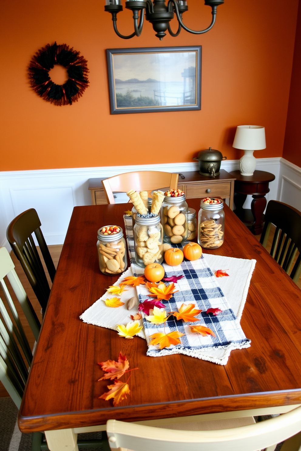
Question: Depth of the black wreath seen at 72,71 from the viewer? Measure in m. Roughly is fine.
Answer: 3.6 meters

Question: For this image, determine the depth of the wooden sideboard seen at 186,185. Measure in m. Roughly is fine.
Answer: 3.7 meters

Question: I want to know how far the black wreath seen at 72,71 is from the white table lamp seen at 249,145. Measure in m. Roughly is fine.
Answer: 1.4 meters

